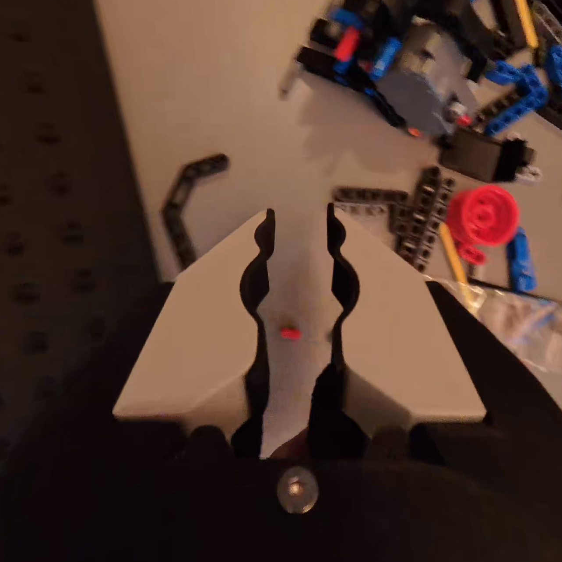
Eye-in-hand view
distance from camera to the point at (107,126): 16 centimeters
the point at (390,406)–the point at (197,95) distance: 17 centimeters
nearer the camera, the point at (197,95) or the point at (411,434): the point at (411,434)
camera depth of the point at (390,406): 7 centimeters
the point at (250,164) distance from lens: 18 centimeters
camera range to the point at (490,307): 19 centimeters
